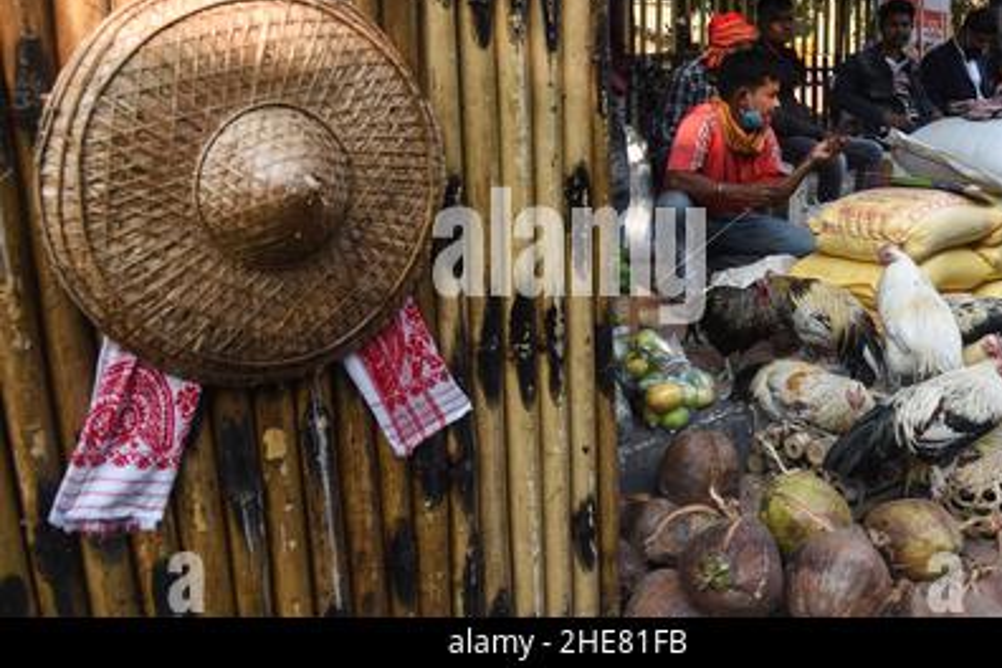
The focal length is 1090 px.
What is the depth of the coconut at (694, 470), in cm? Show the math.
Endpoints: (658, 466), (741, 466)
Actual size: about 24.9 cm
Apparent size = 741 - 658 = 83 px
Depth = focal length * actual size / apparent size = 1090 * 24.9 / 83 = 327.0 cm
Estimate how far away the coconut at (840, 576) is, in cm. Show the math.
Endpoints: (786, 578), (892, 579)
Actual size: about 26.7 cm
Apparent size = sqrt((892 - 786)^2 + (579 - 578)^2) = 106 px
Depth = focal length * actual size / apparent size = 1090 * 26.7 / 106 = 274.6 cm
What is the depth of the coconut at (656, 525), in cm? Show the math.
Endpoints: (656, 497), (656, 560)
Actual size: about 17.6 cm
Apparent size = 560 - 497 = 63 px
Depth = focal length * actual size / apparent size = 1090 * 17.6 / 63 = 304.5 cm
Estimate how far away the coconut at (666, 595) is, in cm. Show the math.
Endpoints: (623, 613), (700, 613)
Actual size: about 19.3 cm
Apparent size = 700 - 623 = 77 px
Depth = focal length * actual size / apparent size = 1090 * 19.3 / 77 = 273.2 cm
